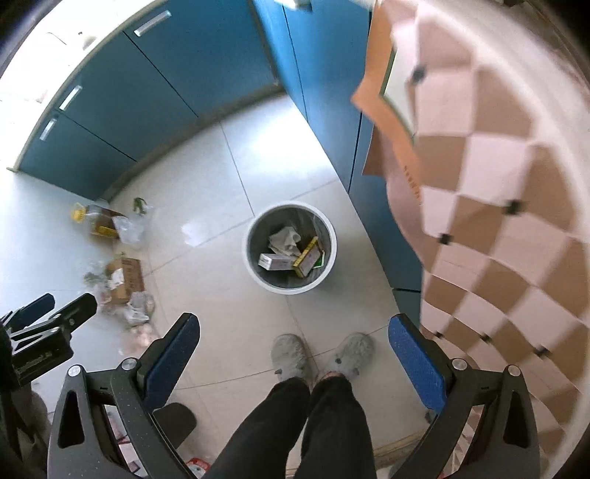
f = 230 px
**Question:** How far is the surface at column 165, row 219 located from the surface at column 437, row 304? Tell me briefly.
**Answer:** Somewhere around 109.0 cm.

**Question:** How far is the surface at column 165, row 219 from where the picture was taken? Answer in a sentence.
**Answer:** I'd say 95.0 cm.

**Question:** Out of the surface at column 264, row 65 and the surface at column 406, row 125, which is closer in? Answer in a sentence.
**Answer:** Pretty sure it's the surface at column 406, row 125.

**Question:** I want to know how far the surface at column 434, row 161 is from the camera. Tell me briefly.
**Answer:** Around 15.4 cm.

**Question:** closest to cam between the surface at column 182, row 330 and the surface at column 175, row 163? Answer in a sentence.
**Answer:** The surface at column 182, row 330 is closer to the camera.

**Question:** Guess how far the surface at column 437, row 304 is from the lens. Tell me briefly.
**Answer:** Estimated at 22.5 cm.

